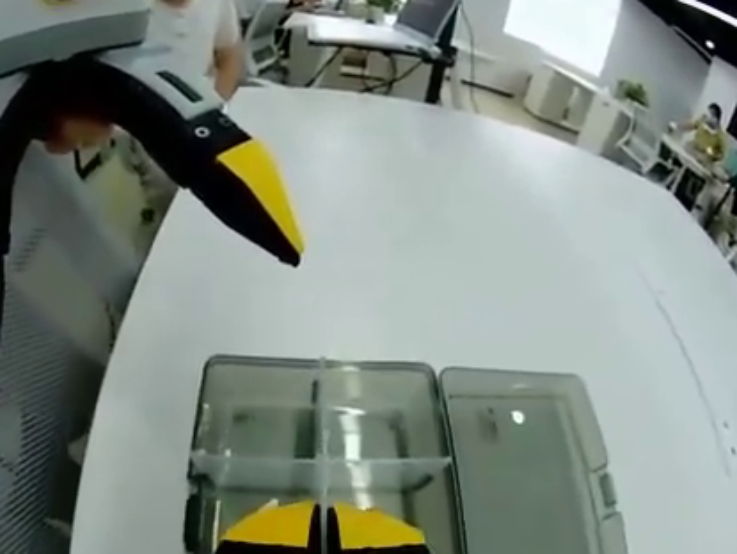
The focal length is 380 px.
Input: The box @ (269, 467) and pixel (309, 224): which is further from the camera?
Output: Pixel (309, 224).
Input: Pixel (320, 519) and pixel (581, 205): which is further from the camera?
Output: Pixel (581, 205).
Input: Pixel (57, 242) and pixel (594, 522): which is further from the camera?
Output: Pixel (57, 242).
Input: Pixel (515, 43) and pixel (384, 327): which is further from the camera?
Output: Pixel (515, 43).
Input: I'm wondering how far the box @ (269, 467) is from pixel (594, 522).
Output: 19 centimetres.
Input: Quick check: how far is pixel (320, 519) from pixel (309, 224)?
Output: 27 centimetres.
